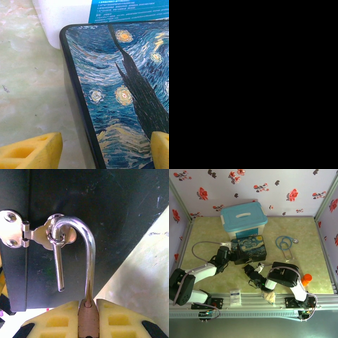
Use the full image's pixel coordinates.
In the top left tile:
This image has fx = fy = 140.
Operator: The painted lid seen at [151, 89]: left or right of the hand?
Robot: Right.
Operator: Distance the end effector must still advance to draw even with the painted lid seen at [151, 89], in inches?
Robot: Approx. 1.1 in.
